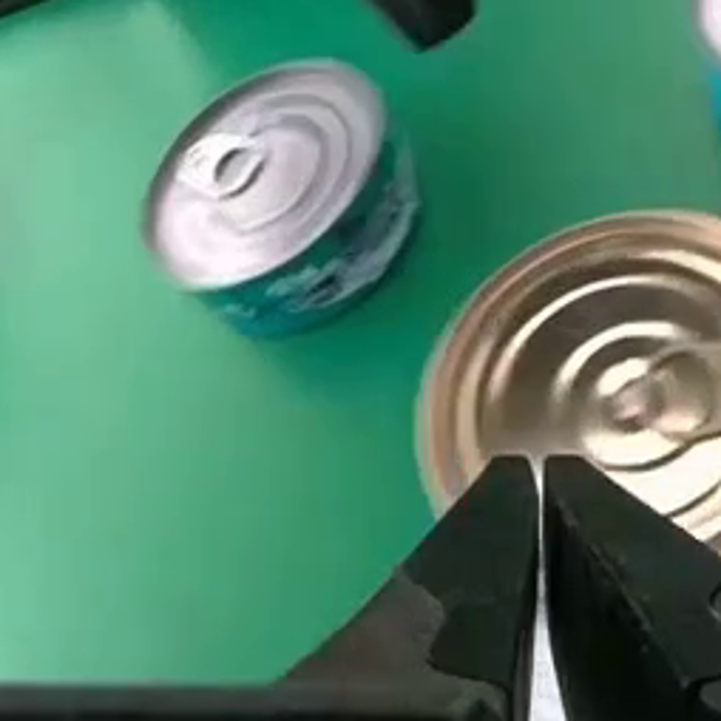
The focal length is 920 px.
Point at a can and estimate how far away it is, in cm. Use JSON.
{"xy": [285, 194], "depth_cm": 27.3}
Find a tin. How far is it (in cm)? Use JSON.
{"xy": [637, 353], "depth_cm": 18.9}
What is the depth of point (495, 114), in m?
0.298
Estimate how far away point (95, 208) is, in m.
0.360
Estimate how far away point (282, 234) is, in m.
0.266
